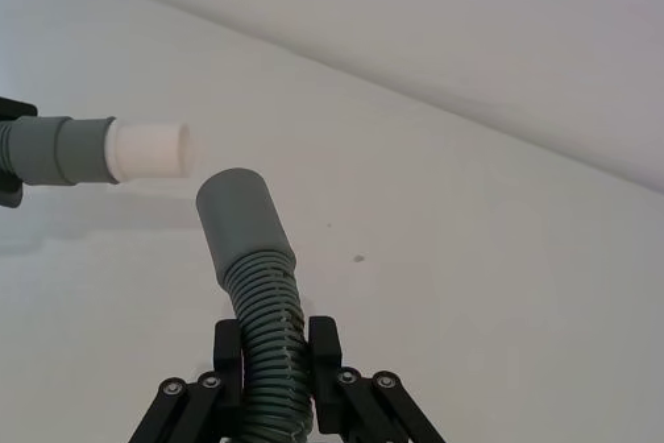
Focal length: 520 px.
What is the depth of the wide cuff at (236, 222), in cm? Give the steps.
Physical size ≈ 2.6 cm
Endpoints: (204, 233), (276, 211)
Apparent size = √((276 − 204)² + (233 − 211)²) = 75 px
Depth = focal length × physical size / apparent size = 520 × 2.6 / 75 = 18.0 cm
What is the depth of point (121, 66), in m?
0.374
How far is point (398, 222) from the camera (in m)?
0.282
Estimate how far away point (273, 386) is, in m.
0.154
